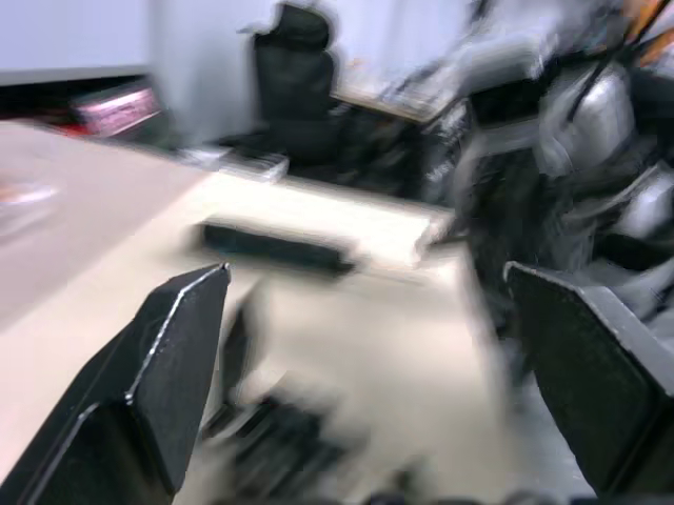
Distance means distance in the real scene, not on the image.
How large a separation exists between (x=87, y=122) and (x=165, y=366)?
89.7 centimetres

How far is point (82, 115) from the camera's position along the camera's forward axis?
31.01 inches

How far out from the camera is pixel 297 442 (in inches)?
7.97

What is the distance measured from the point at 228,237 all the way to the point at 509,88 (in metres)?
0.310

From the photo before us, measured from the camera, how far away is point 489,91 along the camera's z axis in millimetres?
201

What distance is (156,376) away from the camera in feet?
0.204

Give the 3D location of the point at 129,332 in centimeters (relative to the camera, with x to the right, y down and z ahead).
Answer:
(-3.4, 1.3, 6.7)

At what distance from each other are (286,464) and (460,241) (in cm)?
14.8

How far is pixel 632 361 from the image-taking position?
6.1cm

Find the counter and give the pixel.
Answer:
(358, 315)

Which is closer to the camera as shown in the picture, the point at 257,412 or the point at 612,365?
the point at 612,365

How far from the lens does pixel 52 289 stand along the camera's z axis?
33.9 centimetres

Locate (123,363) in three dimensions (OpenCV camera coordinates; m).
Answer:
(-0.031, 0.017, 0.061)

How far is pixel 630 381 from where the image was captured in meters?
0.061

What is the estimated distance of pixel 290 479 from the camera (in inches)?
7.48

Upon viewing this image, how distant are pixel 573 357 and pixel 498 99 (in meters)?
0.165

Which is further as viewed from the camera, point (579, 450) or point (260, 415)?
point (260, 415)

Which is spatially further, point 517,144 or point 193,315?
point 517,144
